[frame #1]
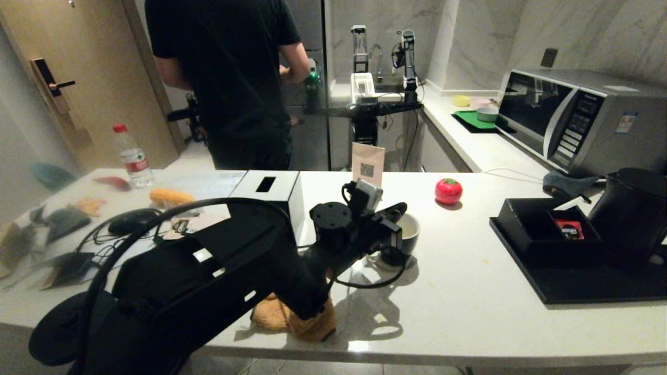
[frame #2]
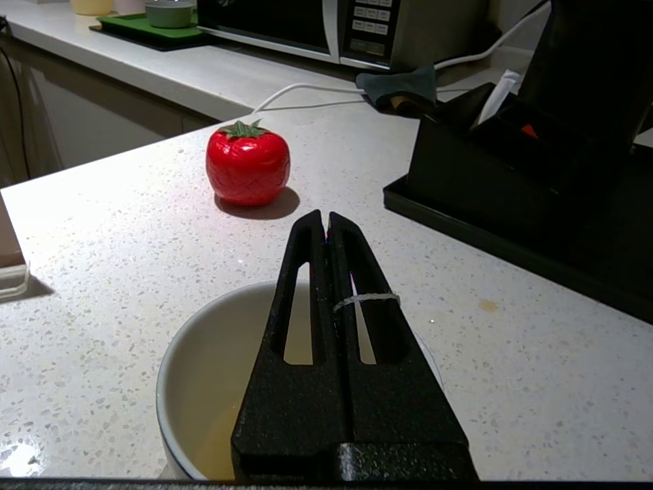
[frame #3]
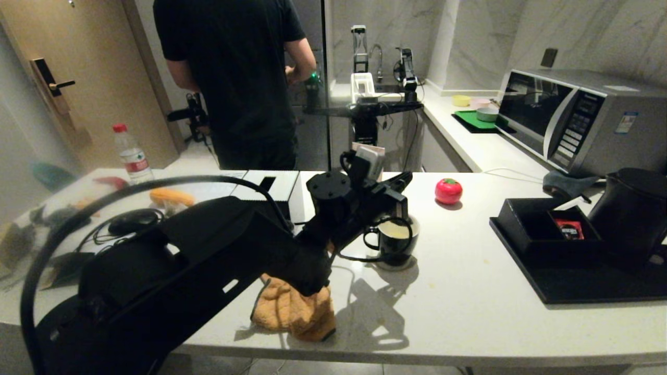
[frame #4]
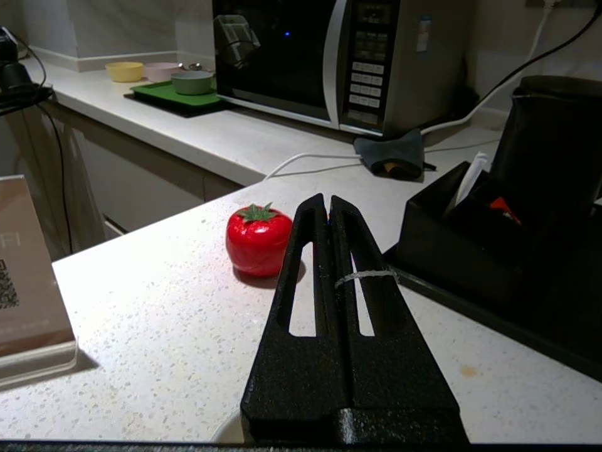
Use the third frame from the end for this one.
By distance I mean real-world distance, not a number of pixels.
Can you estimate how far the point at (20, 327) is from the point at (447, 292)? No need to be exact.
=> About 287 millimeters.
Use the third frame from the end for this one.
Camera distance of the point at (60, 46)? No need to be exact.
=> About 894 millimeters.
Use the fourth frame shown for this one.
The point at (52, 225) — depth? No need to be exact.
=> About 1567 millimeters.
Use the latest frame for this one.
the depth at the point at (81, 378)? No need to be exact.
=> About 313 millimeters.
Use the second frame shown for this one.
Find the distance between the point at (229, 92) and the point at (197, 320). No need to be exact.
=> About 584 millimeters.
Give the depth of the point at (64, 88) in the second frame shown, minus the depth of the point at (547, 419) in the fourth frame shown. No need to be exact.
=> 700 millimeters.
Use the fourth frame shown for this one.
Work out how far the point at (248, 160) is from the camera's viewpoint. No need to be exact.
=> About 717 millimeters.
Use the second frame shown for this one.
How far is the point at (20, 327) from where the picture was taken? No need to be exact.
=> About 258 millimeters.
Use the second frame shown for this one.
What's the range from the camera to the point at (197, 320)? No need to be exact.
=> About 153 millimeters.
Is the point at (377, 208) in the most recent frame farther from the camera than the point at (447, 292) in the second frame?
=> Yes.
